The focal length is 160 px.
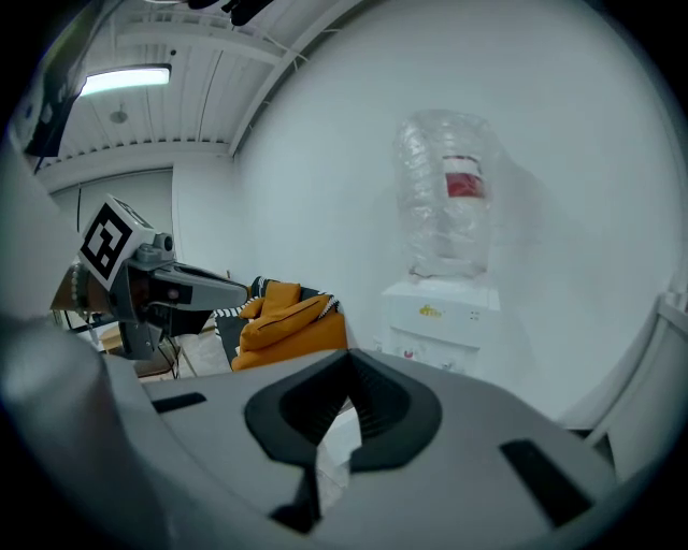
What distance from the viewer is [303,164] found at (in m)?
1.032

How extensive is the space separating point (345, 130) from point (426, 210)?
2.502ft

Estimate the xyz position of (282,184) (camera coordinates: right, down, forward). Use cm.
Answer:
(-57.2, -76.0, 127.1)

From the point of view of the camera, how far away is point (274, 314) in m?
0.754

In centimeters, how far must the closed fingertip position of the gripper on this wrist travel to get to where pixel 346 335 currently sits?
103.4

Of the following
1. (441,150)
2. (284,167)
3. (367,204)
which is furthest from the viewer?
(284,167)

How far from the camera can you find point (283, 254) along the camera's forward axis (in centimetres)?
144.3

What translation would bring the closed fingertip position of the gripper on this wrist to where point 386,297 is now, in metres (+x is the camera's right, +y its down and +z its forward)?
(0.115, 0.020, 0.336)

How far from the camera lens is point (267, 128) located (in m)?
1.379

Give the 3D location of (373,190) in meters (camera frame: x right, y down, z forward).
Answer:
(0.122, -0.377, 0.715)

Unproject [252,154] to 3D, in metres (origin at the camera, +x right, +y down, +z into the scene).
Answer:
(-1.303, -1.595, 1.749)

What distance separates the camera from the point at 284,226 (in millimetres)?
1347

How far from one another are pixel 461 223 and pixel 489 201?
11.6 centimetres

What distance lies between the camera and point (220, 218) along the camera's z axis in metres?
2.175

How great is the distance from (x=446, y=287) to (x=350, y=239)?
0.583 m

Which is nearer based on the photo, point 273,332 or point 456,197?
point 456,197

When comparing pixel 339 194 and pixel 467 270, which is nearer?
pixel 467 270

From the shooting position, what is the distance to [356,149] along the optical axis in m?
0.725

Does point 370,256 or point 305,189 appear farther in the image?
point 305,189

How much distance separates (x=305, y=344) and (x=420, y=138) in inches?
38.67

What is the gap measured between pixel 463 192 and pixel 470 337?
1.067ft

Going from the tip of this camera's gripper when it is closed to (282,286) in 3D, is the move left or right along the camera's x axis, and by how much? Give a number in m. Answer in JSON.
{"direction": "left", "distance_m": 0.546}

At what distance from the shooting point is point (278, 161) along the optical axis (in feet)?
4.139

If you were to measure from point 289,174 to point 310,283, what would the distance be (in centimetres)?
90.1

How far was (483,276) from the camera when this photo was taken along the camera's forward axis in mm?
364

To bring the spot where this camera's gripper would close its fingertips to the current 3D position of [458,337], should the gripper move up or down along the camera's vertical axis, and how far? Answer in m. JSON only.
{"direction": "down", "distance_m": 0.101}

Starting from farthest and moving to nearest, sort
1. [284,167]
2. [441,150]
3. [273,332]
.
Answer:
[284,167]
[273,332]
[441,150]
